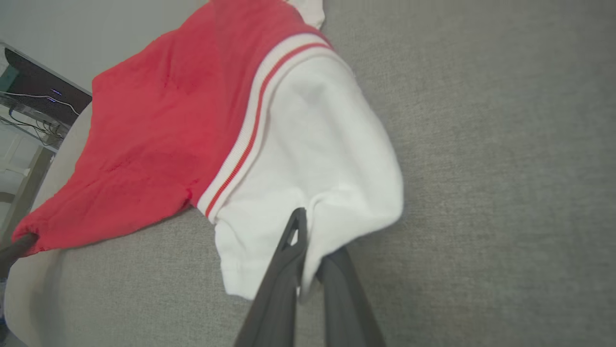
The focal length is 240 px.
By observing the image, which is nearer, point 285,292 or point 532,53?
point 285,292

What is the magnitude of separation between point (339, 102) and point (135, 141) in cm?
18.6

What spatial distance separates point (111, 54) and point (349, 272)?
3.212ft

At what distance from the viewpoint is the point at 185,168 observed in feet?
0.526

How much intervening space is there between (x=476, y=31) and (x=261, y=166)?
126 mm

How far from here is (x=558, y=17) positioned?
9.8cm

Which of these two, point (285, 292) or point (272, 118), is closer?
point (285, 292)

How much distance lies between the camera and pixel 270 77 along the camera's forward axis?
9.9cm

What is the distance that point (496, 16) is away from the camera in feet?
0.368

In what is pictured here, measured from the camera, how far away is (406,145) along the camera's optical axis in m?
0.110

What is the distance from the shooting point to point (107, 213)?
0.200 metres

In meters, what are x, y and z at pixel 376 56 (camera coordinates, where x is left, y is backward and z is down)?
(-0.039, -0.137, -0.067)

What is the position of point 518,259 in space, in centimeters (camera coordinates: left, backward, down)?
(-7.2, -7.9, 2.9)

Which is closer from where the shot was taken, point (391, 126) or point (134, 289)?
point (391, 126)

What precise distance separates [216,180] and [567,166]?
15.3cm

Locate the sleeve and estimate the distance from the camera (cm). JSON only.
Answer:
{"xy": [313, 159], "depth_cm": 10.0}

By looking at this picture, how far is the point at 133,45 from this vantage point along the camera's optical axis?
2.272 ft

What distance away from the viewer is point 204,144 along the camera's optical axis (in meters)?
0.158
